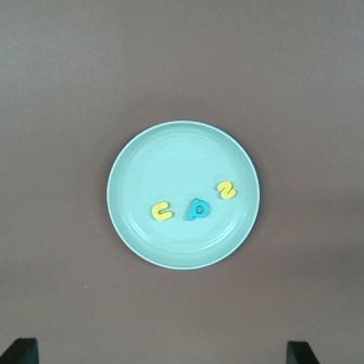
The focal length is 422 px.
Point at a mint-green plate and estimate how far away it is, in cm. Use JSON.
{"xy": [182, 151], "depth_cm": 55.3}
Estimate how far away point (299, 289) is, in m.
0.602
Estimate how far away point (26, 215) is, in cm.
57.7
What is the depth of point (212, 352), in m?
0.622
